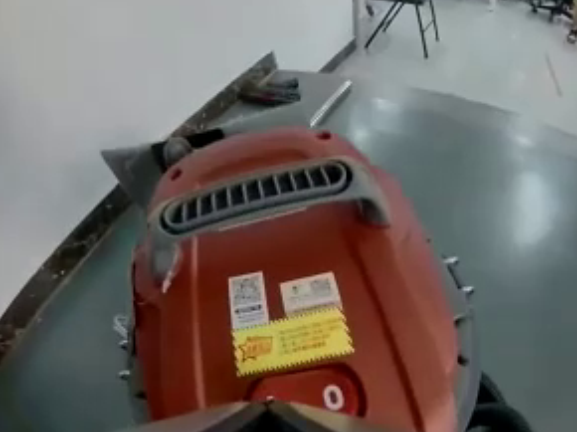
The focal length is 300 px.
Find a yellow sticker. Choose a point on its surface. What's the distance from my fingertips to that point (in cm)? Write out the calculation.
Where the fingertips would meet: at (258, 396), depth: about 10.7 cm
Yellow sticker: at (311, 337), depth: about 15.6 cm
Ahead = object depth - fingertip depth = 15.6 - 10.7 = 4.9 cm
Right of the fingertips: about 2.5 cm
Down from the fingertips: about -0.9 cm
Straight-line distance = sqrt(ahead^2 + right^2 + down^2) = sqrt(4.9^2 + 2.5^2 + (-0.9)^2) = 5.6 cm
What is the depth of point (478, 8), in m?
2.422
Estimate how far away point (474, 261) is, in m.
0.593
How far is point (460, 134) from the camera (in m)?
0.825
